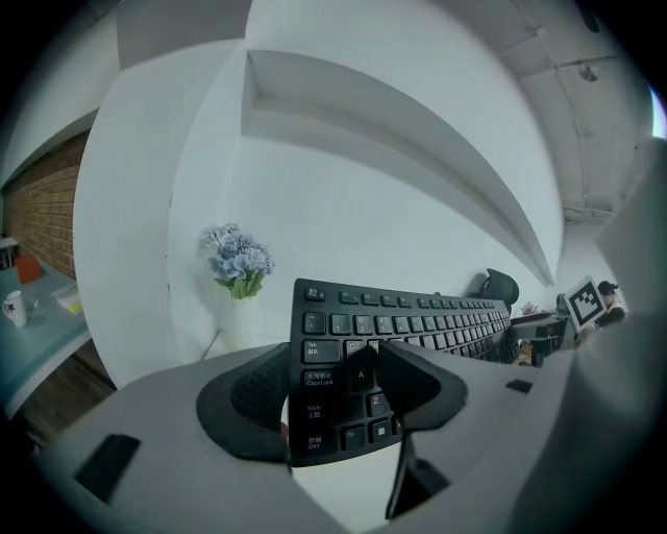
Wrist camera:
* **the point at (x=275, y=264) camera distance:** 15.7 inches
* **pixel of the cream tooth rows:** Cream tooth rows not visible
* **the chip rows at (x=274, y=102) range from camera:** Not found
